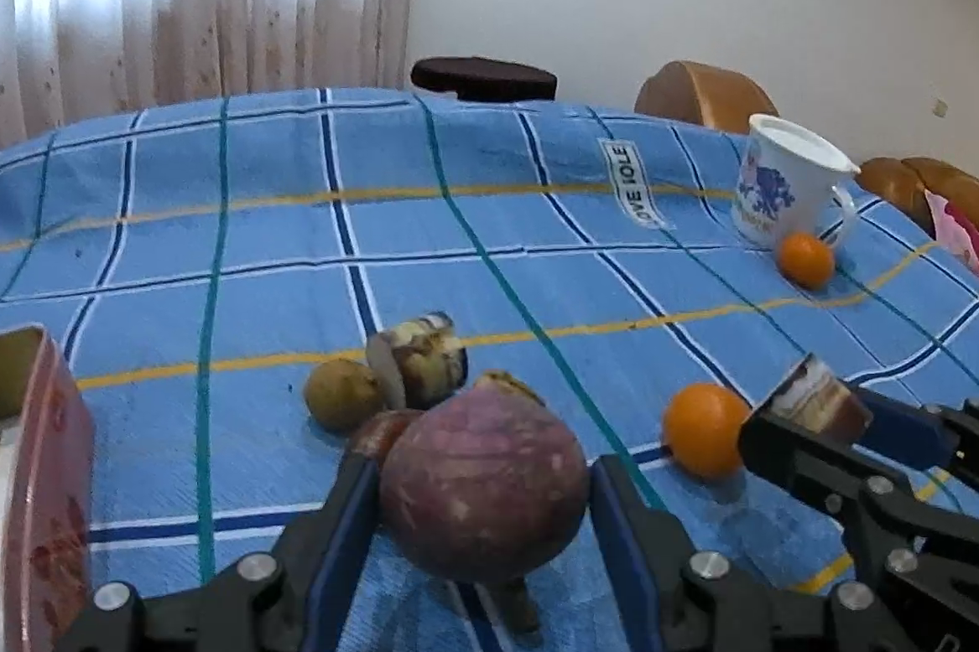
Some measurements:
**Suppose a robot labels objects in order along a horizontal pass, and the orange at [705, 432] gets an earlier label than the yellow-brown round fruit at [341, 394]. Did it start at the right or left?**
Right

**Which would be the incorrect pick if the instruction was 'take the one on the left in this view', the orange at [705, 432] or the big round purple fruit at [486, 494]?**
The orange

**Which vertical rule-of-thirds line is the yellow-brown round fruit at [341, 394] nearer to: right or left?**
Left

